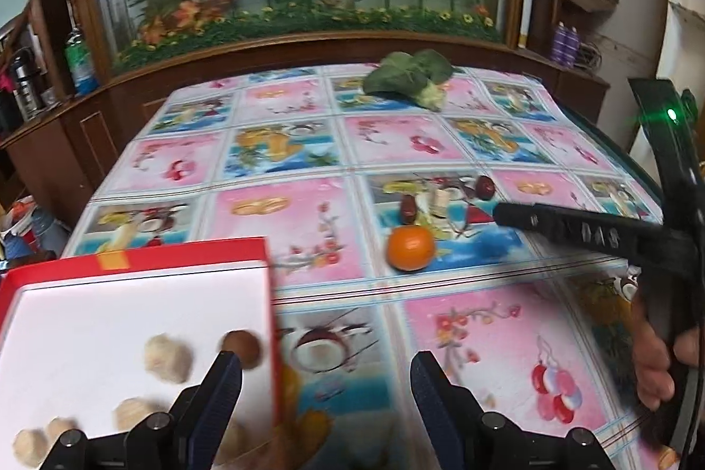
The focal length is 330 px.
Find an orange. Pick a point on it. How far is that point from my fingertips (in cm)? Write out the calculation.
Where the fingertips would meet: pixel (325, 355), depth ≈ 13.1 cm
Orange: pixel (410, 248), depth ≈ 20.8 cm
Ahead = object depth - fingertip depth = 20.8 - 13.1 = 7.7 cm
Right of the fingertips ≈ 5.5 cm
Down from the fingertips ≈ -4.9 cm
Distance = √(ahead² + right² + down²) = √(7.7² + 5.5² + (-4.9)²) = 10.7 cm
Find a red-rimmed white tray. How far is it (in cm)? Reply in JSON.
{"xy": [66, 332], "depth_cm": 18.6}
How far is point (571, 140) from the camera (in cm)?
38.6
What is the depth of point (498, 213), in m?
0.175
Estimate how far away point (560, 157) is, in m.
0.342
